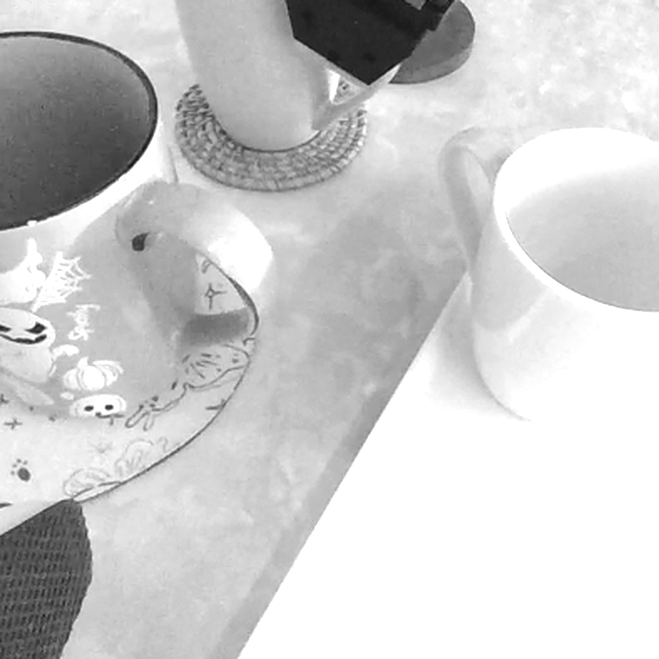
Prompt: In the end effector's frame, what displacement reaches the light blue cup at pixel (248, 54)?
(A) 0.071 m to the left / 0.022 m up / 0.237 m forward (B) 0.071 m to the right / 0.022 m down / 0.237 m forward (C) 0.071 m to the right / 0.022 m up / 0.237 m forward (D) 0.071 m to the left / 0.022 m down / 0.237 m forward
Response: (A)

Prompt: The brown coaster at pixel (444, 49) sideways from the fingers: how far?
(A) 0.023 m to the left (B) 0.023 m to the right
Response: (B)

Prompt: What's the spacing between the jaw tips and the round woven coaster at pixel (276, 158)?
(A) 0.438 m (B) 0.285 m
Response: (B)

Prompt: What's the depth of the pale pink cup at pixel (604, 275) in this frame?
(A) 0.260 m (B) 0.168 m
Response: (A)

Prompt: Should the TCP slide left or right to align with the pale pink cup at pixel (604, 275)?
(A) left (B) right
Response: (B)

